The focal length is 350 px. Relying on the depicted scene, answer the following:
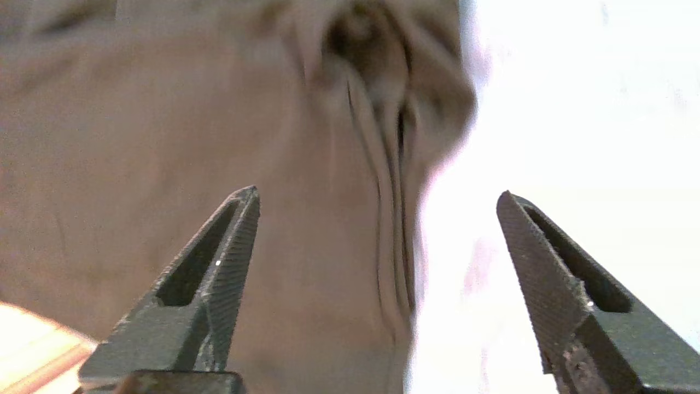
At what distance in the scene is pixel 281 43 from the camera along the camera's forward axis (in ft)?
0.518

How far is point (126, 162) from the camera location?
0.621ft

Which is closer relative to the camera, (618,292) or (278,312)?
(618,292)

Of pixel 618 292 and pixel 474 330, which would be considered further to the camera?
pixel 474 330

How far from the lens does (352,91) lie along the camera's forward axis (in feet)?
0.500

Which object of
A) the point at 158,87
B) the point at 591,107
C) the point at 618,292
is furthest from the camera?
the point at 158,87

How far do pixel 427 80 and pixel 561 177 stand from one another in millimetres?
66

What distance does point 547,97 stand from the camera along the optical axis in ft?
0.444

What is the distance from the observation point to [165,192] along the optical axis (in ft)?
0.627

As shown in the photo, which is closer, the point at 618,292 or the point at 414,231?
the point at 618,292

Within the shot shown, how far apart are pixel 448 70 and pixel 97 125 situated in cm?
18.5

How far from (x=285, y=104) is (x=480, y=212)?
10.0 cm

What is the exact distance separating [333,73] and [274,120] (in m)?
0.037

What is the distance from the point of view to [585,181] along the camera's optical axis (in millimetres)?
135

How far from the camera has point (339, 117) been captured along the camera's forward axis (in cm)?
15.7

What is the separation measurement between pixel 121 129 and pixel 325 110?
11.4cm

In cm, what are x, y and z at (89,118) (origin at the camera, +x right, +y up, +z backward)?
(-14.4, 4.5, -19.1)

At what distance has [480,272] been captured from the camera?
0.513ft

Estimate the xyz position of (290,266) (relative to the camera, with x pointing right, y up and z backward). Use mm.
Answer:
(-31, -34, -180)

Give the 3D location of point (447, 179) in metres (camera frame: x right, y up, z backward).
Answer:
(0.042, 0.009, -0.152)

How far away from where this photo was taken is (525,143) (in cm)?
13.9

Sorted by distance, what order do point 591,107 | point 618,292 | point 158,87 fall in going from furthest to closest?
point 158,87
point 591,107
point 618,292

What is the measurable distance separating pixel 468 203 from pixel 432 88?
5.1 cm
